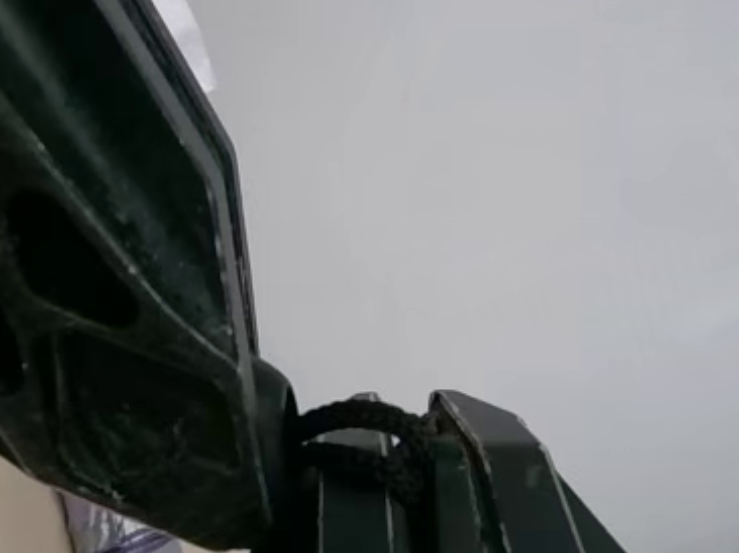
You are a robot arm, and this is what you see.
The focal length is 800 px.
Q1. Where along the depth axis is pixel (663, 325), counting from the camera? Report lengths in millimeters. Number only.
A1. 662

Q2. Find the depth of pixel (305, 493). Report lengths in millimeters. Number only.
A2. 71

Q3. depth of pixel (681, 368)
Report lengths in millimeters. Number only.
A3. 664

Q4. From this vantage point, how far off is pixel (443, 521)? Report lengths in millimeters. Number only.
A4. 67

